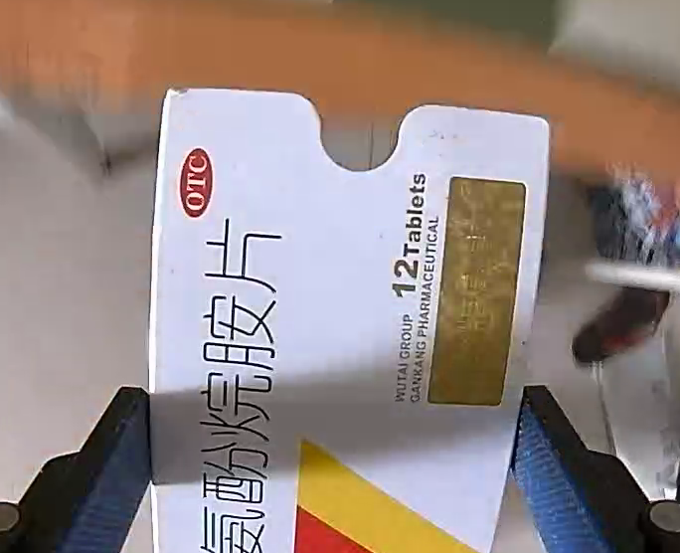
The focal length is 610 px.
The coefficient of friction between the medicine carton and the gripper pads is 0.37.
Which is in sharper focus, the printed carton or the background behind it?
The printed carton
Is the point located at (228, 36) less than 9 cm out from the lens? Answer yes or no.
no
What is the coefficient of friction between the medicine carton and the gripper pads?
0.37
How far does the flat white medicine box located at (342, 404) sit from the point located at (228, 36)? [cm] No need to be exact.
Somewhere around 11 cm.
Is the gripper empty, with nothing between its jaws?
No, it holds a box
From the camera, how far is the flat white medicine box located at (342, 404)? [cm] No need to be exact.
Close to 10 cm.
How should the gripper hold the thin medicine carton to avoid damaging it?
Gently by its sides, without crushing it
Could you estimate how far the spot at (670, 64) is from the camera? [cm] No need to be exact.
It's roughly 18 cm from the lens.
